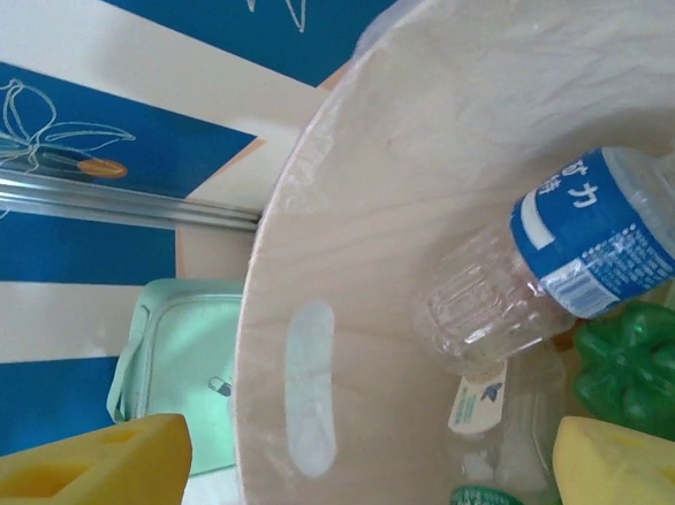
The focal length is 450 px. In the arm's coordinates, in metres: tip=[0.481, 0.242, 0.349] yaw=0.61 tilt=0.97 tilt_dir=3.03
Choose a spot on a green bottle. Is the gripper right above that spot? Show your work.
Green bottle: pixel (634, 368)
Where the gripper would land: (633, 380)
Error right in the picture ~ 0.001 m
Error up in the picture ~ 0.004 m
Picture right, in the arm's axes = (cos(yaw), sin(yaw)) = (cos(0.61), sin(0.61)) = (0.820, 0.573)
Picture up, in the arm's axes = (-sin(yaw), cos(yaw)) = (-0.573, 0.820)
Move = error right * picture right + error up * picture up = 0.001 * (0.820, 0.573) + 0.004 * (-0.573, 0.820) = (-0.001, 0.004) m
Goal = tip + move = (0.481, 0.242) + (-0.001, 0.004) = (0.480, 0.246) m
Length of the move = sqrt((-0.001)**2 + 0.004**2) = 0.004 m
Lined up (within 0.02 m)? 0.004 < 0.02, so yes
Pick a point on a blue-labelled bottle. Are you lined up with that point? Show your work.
Blue-labelled bottle: pixel (576, 236)
Where the gripper would land: (633, 380)
Error right in the picture ~ -0.003 m
Error up in the picture ~ 0.058 m
Picture right, in the arm's axes = (cos(yaw), sin(yaw)) = (cos(0.61), sin(0.61)) = (0.820, 0.573)
Picture up, in the arm's axes = (-sin(yaw), cos(yaw)) = (-0.573, 0.820)
Move = error right * picture right + error up * picture up = -0.003 * (0.820, 0.573) + 0.058 * (-0.573, 0.820) = (-0.036, 0.046) m
Goal = tip + move = (0.481, 0.242) + (-0.036, 0.046) = (0.445, 0.288) m
Length of the move = sqrt((-0.036)**2 + 0.046**2) = 0.058 m
Lined up (within 0.02 m)? 0.058 >= 0.02, so no
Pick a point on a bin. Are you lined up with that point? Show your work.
Bin: pixel (347, 230)
Where the gripper would land: (633, 380)
Error right in the picture ~ -0.096 m
Error up in the picture ~ 0.068 m
Picture right, in the arm's axes = (cos(yaw), sin(yaw)) = (cos(0.61), sin(0.61)) = (0.820, 0.573)
Picture up, in the arm's axes = (-sin(yaw), cos(yaw)) = (-0.573, 0.820)
Move = error right * picture right + error up * picture up = -0.096 * (0.820, 0.573) + 0.068 * (-0.573, 0.820) = (-0.118, 0.001) m
Goal = tip + move = (0.481, 0.242) + (-0.118, 0.001) = (0.363, 0.243) m
Length of the move = sqrt((-0.118)**2 + 0.001**2) = 0.118 m
Lined up (within 0.02 m)? 0.118 >= 0.02, so no
